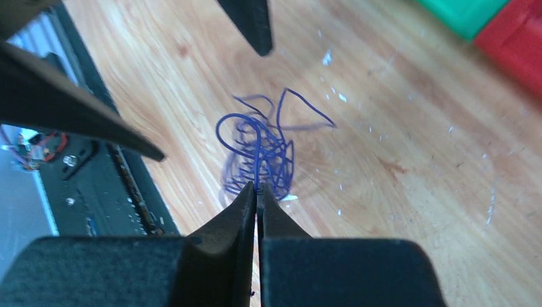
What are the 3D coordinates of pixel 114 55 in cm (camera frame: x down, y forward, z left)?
(-13.2, 37.6, 21.1)

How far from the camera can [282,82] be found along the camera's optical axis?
27.6 centimetres

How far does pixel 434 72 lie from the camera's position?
22.7 centimetres

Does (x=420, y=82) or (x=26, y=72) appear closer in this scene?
(x=26, y=72)

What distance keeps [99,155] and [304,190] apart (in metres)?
0.27

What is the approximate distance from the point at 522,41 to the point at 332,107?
5.18 inches

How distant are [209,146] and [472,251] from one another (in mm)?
242

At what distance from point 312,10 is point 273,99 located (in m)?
0.10

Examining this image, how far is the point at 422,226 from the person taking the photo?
0.21 metres

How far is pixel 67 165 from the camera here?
36.3 centimetres

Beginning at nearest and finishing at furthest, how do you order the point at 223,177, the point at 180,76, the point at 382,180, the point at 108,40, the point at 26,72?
the point at 26,72, the point at 382,180, the point at 223,177, the point at 180,76, the point at 108,40

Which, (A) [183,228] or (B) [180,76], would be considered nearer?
(A) [183,228]

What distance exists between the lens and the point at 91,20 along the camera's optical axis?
1.337 feet

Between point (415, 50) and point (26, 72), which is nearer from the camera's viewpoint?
point (26, 72)

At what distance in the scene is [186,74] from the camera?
32.3 centimetres

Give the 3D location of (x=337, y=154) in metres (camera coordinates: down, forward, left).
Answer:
(0.001, 0.245, -0.058)

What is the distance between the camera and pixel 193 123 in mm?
309

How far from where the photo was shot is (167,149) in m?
0.32

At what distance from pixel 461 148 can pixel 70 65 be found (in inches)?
19.66

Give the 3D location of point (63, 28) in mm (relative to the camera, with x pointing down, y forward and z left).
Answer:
(-196, 434, 326)

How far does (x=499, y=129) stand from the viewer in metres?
0.20

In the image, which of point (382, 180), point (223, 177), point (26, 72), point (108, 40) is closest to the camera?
point (26, 72)

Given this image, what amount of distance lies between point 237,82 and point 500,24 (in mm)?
217
